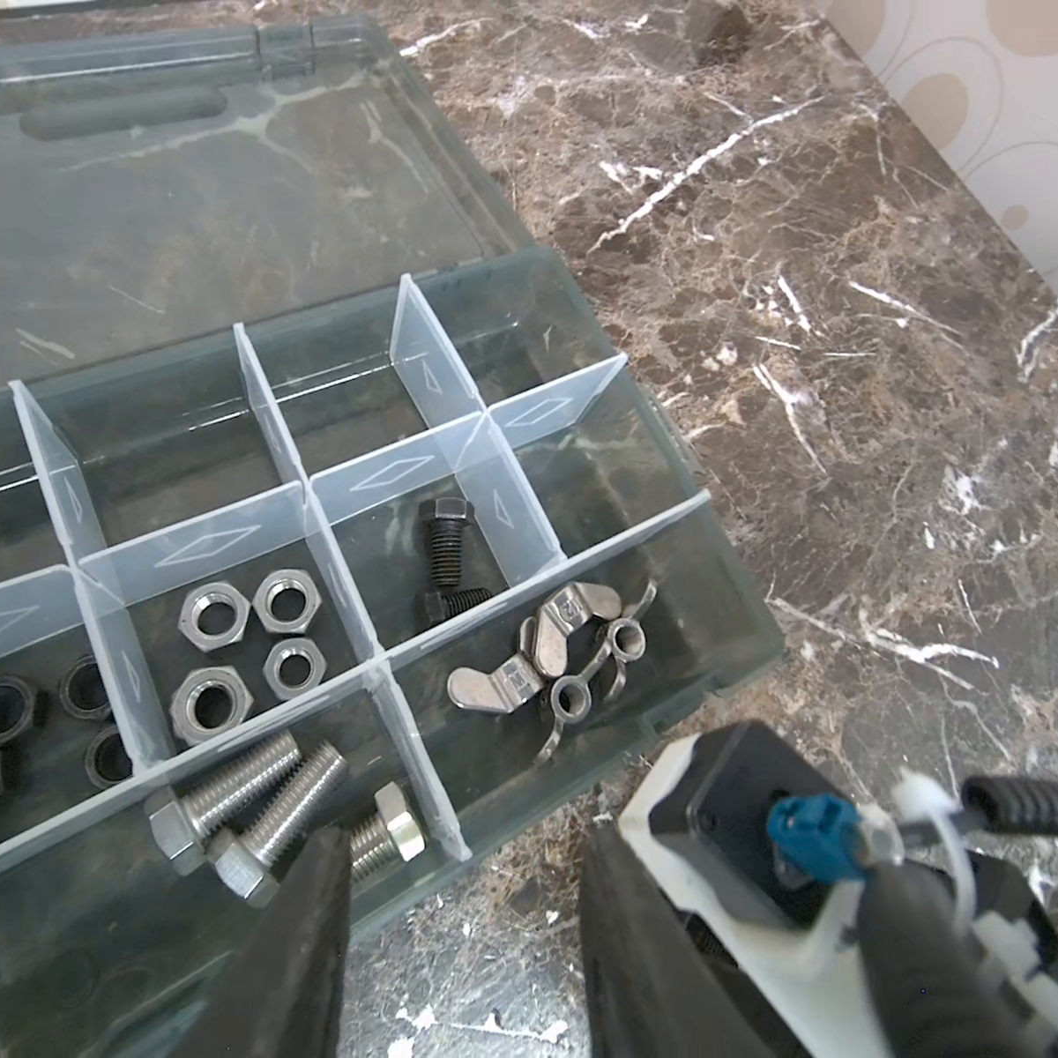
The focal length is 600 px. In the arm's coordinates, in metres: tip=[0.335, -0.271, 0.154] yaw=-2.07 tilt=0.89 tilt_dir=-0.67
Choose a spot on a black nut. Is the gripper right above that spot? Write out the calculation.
Black nut: pixel (10, 707)
Going straight down, the gripper lands at: (387, 834)
Error right in the picture: about -0.131 m
Error up in the picture: about 0.038 m
Picture right, in the arm's axes = (cos(yaw), sin(yaw)) = (cos(-2.07), sin(-2.07)) = (-0.479, -0.878)
Picture up, in the arm's axes = (-sin(yaw), cos(yaw)) = (0.878, -0.479)
Move = error right * picture right + error up * picture up = -0.131 * (-0.479, -0.878) + 0.038 * (0.878, -0.479) = (0.096, 0.097) m
Target = tip + move = (0.335, -0.271) + (0.096, 0.097) = (0.431, -0.174) m
Distance to move = sqrt(0.096^2 + 0.097^2) = 0.136 m
Lined up (within 0.02 m)? 0.136 >= 0.02, so no
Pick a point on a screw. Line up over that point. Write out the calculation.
Screw: pixel (245, 853)
Going straight down, the gripper lands at: (387, 834)
Error right in the picture: about -0.045 m
Error up in the picture: about -0.004 m
Picture right, in the arm's axes = (cos(yaw), sin(yaw)) = (cos(-2.07), sin(-2.07)) = (-0.479, -0.878)
Picture up, in the arm's axes = (-sin(yaw), cos(yaw)) = (0.878, -0.479)
Move = error right * picture right + error up * picture up = -0.045 * (-0.479, -0.878) + (-0.004) * (0.878, -0.479) = (0.018, 0.041) m
Target = tip + move = (0.335, -0.271) + (0.018, 0.041) = (0.353, -0.230) m
Distance to move = sqrt(0.018^2 + 0.041^2) = 0.045 m
Lined up already (within 0.02 m)? 0.045 >= 0.02, so no
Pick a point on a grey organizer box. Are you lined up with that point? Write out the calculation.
Grey organizer box: pixel (40, 438)
Going straight down, the gripper lands at: (387, 834)
Error right in the picture: about -0.121 m
Error up in the picture: about 0.112 m
Picture right, in the arm's axes = (cos(yaw), sin(yaw)) = (cos(-2.07), sin(-2.07)) = (-0.479, -0.878)
Picture up, in the arm's axes = (-sin(yaw), cos(yaw)) = (0.878, -0.479)
Move = error right * picture right + error up * picture up = -0.121 * (-0.479, -0.878) + 0.112 * (0.878, -0.479) = (0.156, 0.053) m
Target = tip + move = (0.335, -0.271) + (0.156, 0.053) = (0.491, -0.218) m
Distance to move = sqrt(0.156^2 + 0.053^2) = 0.165 m
Lined up (within 0.02 m)? 0.165 >= 0.02, so no
